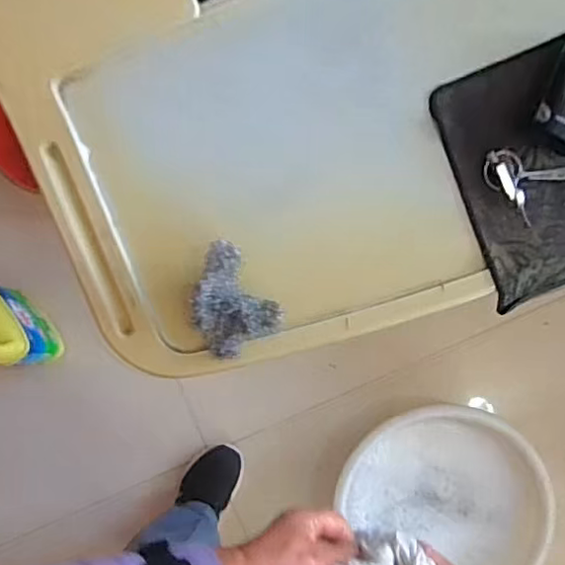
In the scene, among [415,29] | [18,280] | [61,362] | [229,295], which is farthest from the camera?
[18,280]

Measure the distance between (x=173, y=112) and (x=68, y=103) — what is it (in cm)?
8.6

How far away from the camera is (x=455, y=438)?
105.5 cm

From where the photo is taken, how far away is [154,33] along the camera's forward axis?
55.4cm

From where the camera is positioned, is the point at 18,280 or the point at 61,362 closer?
the point at 61,362

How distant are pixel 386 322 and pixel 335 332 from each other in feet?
0.145

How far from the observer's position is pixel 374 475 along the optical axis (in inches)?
41.84

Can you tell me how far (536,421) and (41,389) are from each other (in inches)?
37.80

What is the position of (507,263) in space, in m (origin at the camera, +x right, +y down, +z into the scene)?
(0.184, -0.013, 0.505)

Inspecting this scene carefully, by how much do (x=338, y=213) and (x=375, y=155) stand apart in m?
0.062

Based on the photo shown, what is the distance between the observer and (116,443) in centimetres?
116.1

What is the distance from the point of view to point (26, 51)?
0.533 meters

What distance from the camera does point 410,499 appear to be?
106.3 centimetres

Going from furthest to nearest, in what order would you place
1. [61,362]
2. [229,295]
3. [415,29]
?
1. [61,362]
2. [415,29]
3. [229,295]

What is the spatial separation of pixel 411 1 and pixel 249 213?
0.723 feet

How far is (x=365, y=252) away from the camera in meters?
0.609

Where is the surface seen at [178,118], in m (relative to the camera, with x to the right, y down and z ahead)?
(-0.090, -0.138, 0.582)

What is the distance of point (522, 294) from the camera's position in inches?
20.09

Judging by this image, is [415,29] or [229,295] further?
[415,29]

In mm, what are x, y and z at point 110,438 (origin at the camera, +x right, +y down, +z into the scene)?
(-333, 305, 1163)

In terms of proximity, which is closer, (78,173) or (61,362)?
(78,173)

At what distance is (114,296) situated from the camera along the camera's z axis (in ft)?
1.723

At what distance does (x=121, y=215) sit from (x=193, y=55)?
0.486 feet
